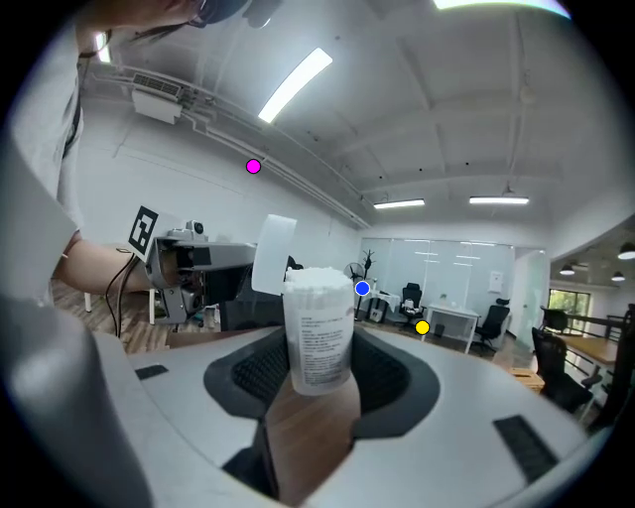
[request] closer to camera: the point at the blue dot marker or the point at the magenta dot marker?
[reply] point at the magenta dot marker
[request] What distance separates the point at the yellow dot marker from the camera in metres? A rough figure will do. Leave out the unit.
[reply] 3.1
